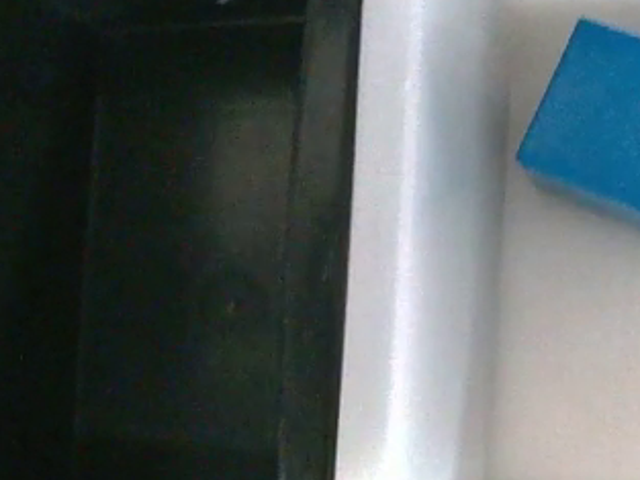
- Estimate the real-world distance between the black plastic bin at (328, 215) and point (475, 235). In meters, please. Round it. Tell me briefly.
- Close to 0.05 metres.
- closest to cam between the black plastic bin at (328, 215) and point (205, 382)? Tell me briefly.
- The black plastic bin at (328, 215), it seems.
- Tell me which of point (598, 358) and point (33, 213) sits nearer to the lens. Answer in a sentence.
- Point (598, 358) is closest.
